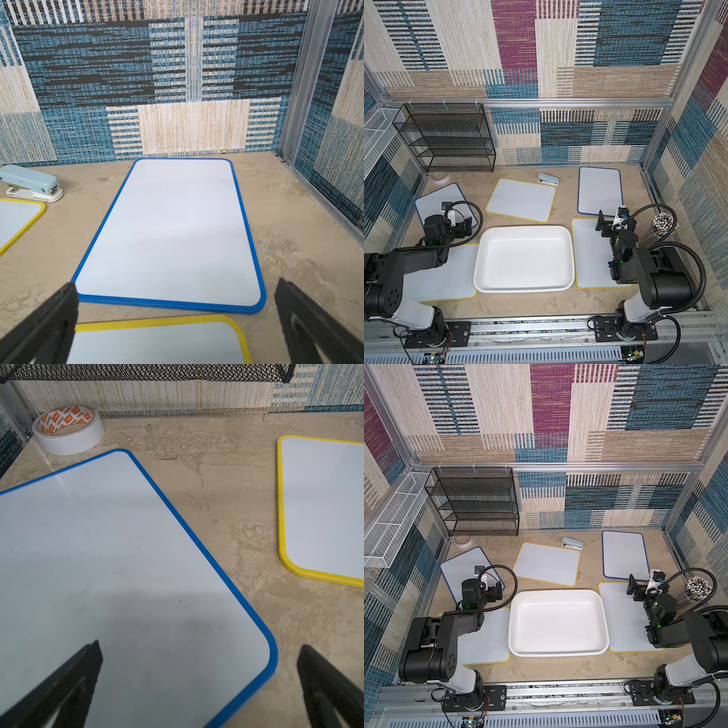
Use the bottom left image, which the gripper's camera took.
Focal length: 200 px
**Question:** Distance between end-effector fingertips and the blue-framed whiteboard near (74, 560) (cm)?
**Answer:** 15.2

